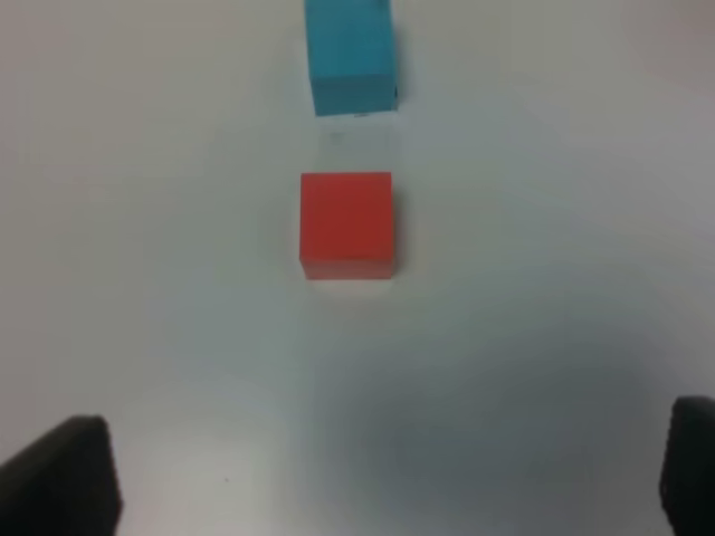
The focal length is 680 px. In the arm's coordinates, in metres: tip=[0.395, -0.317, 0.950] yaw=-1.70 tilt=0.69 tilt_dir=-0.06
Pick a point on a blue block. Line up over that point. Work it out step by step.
Blue block: pixel (351, 36)
Going straight down, the gripper lands at: (374, 461)
Offset right in the picture ≈ -0.009 m
Offset up in the picture ≈ 0.188 m
Picture right, in the arm's axes = (cos(yaw), sin(yaw)) = (cos(-1.70), sin(-1.70)) = (-0.129, -0.992)
Picture up, in the arm's axes = (-sin(yaw), cos(yaw)) = (0.992, -0.129)
Move = offset right * picture right + offset up * picture up = -0.009 * (-0.129, -0.992) + 0.188 * (0.992, -0.129) = (0.188, -0.015) m
New position = tip + move = (0.395, -0.317) + (0.188, -0.015) = (0.583, -0.332) m
Length of the move = sqrt(0.188^2 + (-0.015)^2) = 0.189 m
Lined up before the move (within 0.02 m)? 0.189 >= 0.02, so no
